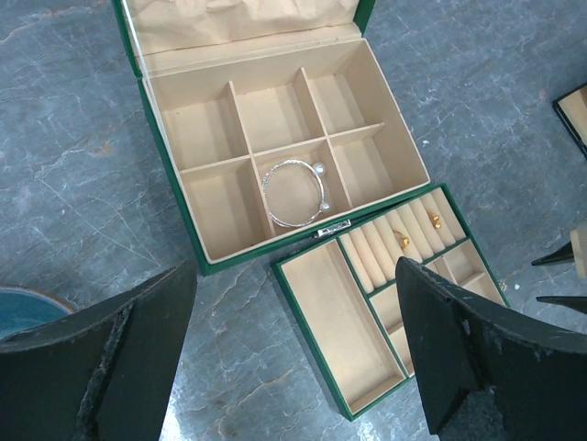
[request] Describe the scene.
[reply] An open green jewelry box with cream compartments sits on a grey marbled surface, with a silver bangle in one compartment. Beside it is a matching green tray with ring slots holding a couple of gold-coloured rings. Dark gripper fingers reach in from the bottom, and part of a blue round object shows at the left edge.
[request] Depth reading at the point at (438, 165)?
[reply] 43.3 cm
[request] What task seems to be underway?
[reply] Organizing jewelry in a box
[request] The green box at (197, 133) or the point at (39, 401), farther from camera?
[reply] the green box at (197, 133)
